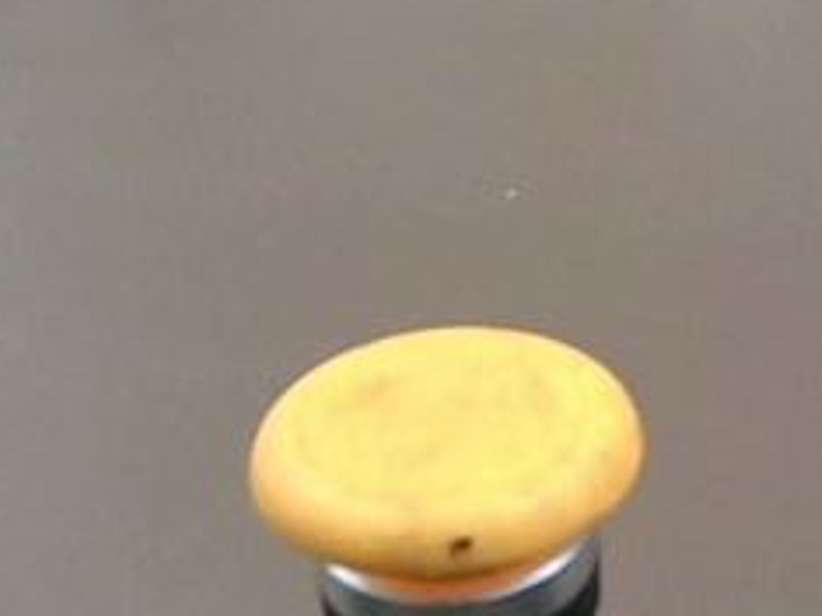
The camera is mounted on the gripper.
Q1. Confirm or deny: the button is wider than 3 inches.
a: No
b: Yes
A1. a

